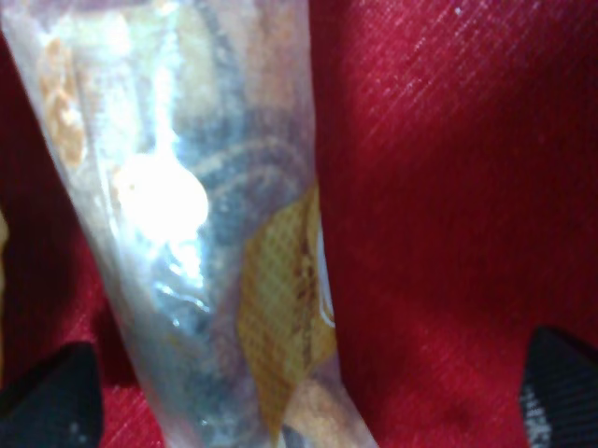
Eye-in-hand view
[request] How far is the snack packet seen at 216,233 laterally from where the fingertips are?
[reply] left by 15 millimeters
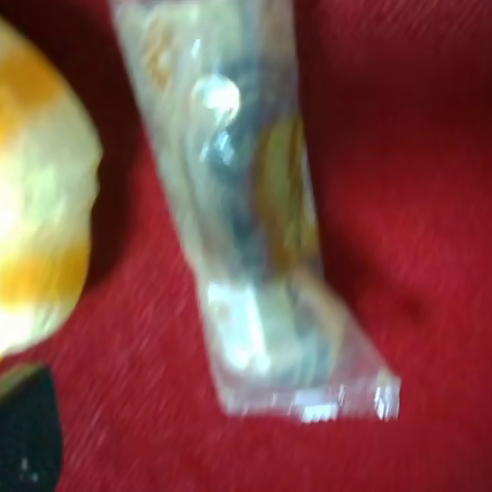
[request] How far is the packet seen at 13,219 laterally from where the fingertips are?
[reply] left by 71 millimeters
